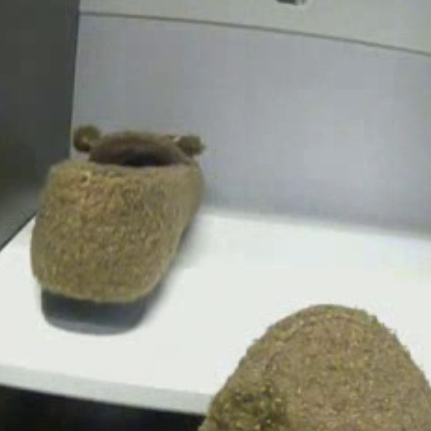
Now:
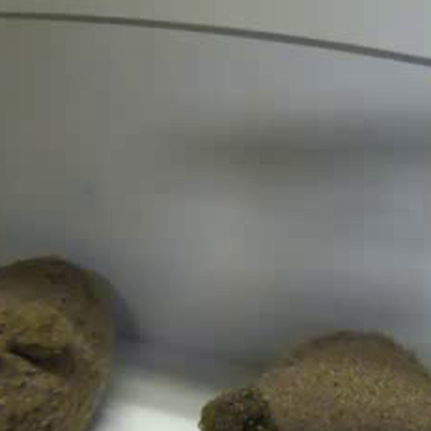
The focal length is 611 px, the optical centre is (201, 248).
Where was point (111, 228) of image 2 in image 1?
[180, 126]
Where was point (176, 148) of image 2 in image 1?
[217, 82]
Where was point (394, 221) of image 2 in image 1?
[324, 112]
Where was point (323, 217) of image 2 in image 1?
[290, 112]
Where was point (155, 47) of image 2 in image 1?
[207, 33]
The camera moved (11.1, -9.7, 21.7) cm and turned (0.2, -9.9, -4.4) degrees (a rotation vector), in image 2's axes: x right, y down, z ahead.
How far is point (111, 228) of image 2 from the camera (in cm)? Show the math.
Match in image 1: (180, 126)
Lens distortion: too large to triangulate
Estimated depth ~ 25.1 cm
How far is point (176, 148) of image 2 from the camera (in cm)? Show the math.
Match in image 1: (217, 82)
Lens distortion: too large to triangulate
Estimated depth ~ 22.8 cm
